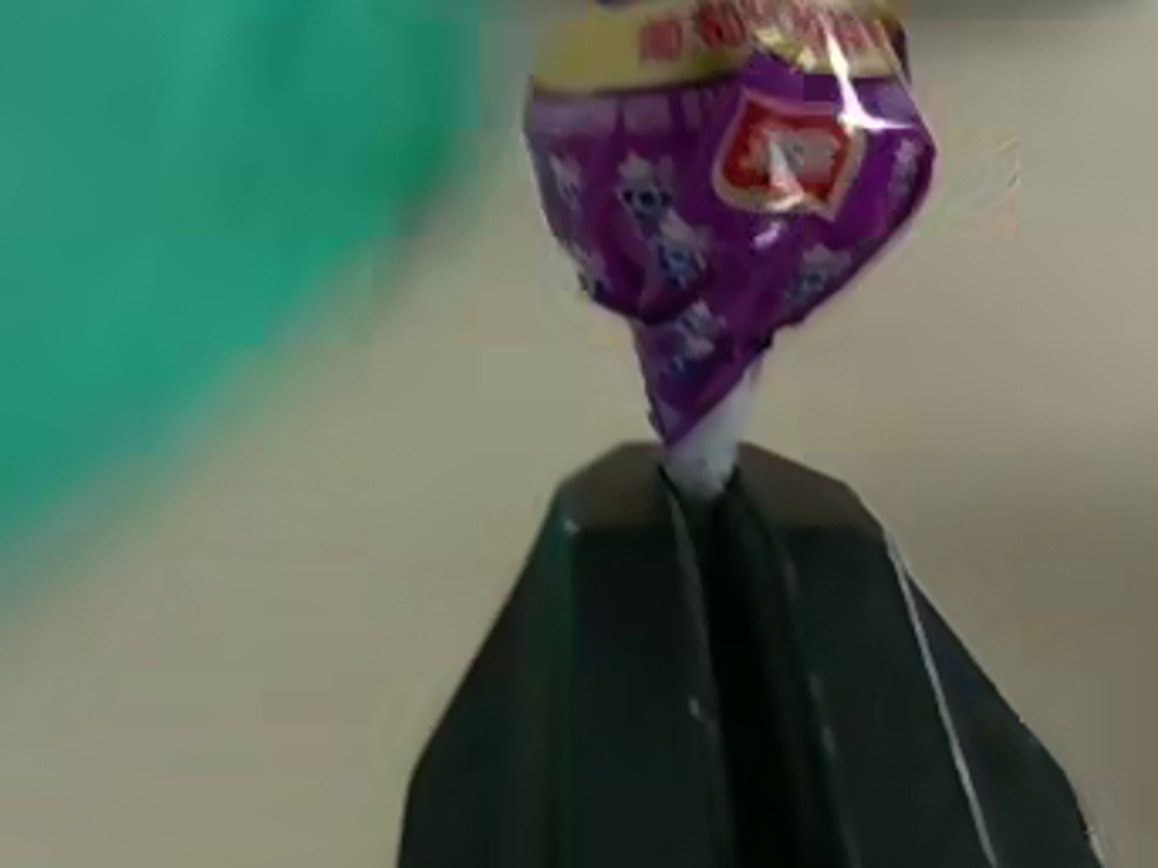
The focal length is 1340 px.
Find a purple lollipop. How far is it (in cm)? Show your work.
Location: (730, 180)
Opposite edges: (572, 21), (842, 285)
Size in pixels = sqrt((842 - 572)**2 + (285 - 21)**2) = 378 px
True size ~ 2.6 cm
Distance = focal length * true size / size in pixels = 1340 * 2.6 / 378 = 9.2 cm
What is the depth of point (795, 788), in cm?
6.4
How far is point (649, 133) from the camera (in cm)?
8.6
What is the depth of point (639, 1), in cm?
9.0
